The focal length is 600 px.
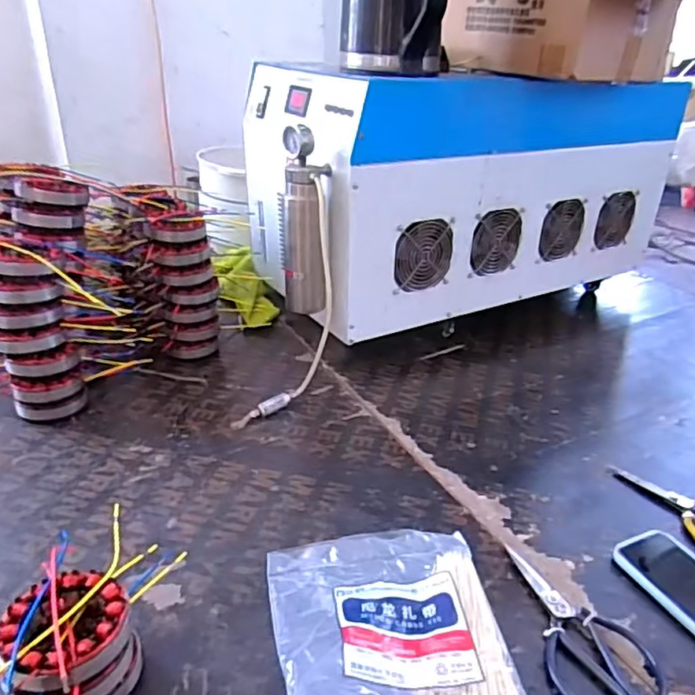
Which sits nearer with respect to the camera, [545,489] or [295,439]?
[545,489]

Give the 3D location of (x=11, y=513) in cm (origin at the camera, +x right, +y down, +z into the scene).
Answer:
(-36.2, 18.1, 66.4)

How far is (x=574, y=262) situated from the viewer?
45.94 inches

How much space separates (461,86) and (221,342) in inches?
22.36

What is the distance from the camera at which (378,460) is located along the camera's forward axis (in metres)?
0.761

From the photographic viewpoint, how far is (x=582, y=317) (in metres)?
1.189

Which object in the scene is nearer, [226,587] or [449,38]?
[226,587]

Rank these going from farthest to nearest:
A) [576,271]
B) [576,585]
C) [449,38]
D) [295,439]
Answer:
[576,271]
[449,38]
[295,439]
[576,585]

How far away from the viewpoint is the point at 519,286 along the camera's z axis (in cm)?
111.6

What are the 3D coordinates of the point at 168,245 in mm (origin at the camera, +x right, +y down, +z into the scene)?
(-258, -146, 896)

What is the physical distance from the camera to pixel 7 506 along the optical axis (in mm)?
675

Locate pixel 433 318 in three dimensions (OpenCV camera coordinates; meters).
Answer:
(0.149, -0.049, 1.030)

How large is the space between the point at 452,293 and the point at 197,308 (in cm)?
42.1

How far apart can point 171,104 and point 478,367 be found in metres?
1.032

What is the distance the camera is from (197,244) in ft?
3.009

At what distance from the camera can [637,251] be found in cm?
124.6

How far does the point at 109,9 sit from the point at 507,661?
1468 mm

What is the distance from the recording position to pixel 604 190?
112.5 centimetres

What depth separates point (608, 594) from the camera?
578 mm

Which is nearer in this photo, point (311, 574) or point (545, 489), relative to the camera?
point (311, 574)

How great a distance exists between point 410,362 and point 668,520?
1.511ft

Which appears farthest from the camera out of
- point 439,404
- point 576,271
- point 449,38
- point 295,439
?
point 576,271

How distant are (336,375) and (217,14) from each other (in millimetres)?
1053
